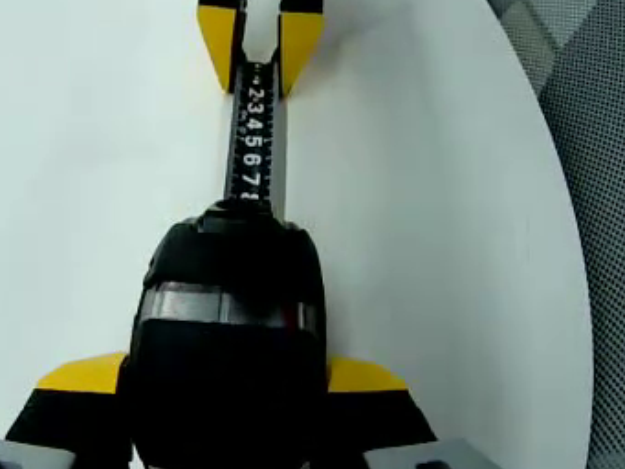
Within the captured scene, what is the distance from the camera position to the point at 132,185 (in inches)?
6.87

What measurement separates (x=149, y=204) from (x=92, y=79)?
0.324 feet

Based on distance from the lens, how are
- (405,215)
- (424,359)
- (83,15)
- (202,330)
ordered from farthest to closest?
(83,15), (405,215), (424,359), (202,330)

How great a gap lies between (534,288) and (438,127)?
0.108 m

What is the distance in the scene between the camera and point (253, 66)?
19.8 centimetres

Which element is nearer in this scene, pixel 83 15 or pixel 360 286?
pixel 360 286

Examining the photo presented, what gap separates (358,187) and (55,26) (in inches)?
9.65

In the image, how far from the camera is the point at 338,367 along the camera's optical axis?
0.353 feet

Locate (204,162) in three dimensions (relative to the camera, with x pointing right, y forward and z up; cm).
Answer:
(-5.4, 18.5, 3.6)

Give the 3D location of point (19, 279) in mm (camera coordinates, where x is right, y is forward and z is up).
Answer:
(-139, 147, -27)

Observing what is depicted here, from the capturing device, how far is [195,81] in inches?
7.96

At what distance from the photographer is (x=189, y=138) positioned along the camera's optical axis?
7.41 inches

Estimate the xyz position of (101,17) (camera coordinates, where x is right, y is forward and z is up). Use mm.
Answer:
(-147, 215, 155)

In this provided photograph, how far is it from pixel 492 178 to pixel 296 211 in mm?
119

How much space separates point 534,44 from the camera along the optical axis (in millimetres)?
273

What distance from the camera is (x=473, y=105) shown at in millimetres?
227

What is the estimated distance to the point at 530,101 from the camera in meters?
0.239

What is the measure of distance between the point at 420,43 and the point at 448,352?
0.654 ft

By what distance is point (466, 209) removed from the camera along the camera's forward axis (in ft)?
0.653

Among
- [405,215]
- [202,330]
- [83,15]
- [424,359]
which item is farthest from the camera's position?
[83,15]

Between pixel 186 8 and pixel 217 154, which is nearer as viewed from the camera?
pixel 217 154

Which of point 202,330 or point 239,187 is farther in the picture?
point 239,187

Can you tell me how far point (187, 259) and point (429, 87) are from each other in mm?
205
